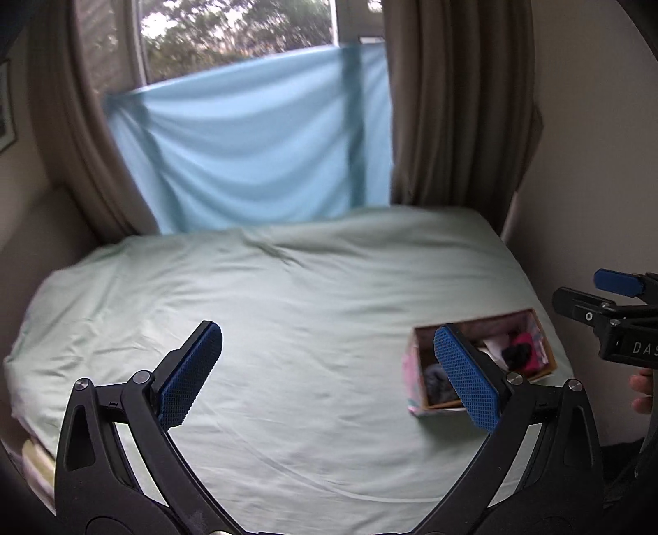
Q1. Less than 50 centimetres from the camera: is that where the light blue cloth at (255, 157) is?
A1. no

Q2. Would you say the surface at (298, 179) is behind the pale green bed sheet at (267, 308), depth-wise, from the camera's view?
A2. yes

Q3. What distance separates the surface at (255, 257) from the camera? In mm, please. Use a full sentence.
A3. The z-distance from the camera to the surface at (255, 257) is 830 millimetres.

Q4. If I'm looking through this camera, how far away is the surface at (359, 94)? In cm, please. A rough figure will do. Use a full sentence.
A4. The range from the camera to the surface at (359, 94) is 77 centimetres.

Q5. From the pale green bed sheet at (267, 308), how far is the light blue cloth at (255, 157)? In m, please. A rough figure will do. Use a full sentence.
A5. The distance of the pale green bed sheet at (267, 308) from the light blue cloth at (255, 157) is about 0.58 metres.

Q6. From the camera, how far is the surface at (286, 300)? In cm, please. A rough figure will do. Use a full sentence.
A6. From the lens, the surface at (286, 300) is about 69 centimetres away.

